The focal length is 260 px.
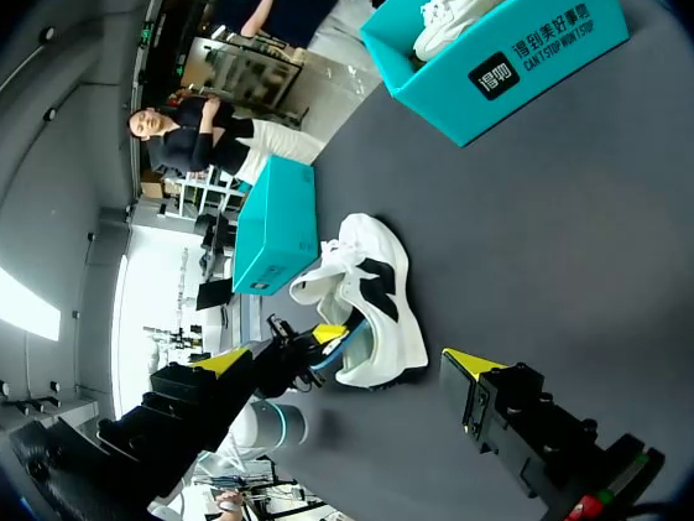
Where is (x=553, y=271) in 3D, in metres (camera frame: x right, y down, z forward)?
(0.218, 0.012, 0.212)

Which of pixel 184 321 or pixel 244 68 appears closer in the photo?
pixel 184 321

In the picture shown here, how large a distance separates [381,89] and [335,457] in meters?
0.851

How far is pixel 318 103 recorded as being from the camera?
9.887 feet

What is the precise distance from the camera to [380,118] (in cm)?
50.3

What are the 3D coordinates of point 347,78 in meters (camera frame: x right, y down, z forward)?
(-0.003, -2.108, 2.484)

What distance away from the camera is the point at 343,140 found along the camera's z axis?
626 millimetres

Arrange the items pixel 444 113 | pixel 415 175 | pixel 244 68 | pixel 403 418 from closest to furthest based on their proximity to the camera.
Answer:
pixel 444 113 < pixel 403 418 < pixel 415 175 < pixel 244 68

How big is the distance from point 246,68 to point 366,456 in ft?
19.000

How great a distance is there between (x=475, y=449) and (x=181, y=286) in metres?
4.598

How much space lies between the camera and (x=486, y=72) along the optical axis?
205 millimetres

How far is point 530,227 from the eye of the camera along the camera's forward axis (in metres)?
0.239

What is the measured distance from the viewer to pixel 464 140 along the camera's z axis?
313 mm

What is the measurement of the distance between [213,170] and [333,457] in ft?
13.379

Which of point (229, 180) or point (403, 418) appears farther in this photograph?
point (229, 180)

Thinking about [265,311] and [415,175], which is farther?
[265,311]

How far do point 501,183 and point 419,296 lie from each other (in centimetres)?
19.4

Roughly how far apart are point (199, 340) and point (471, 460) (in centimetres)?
225.5

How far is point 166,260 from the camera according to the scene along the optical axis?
3836mm

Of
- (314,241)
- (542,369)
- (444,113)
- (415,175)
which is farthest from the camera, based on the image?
(314,241)

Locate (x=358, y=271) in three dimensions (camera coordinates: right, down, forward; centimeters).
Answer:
(1.6, 1.6, 36.8)

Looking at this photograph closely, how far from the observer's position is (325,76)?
118.94 inches

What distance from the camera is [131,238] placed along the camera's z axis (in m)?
3.676
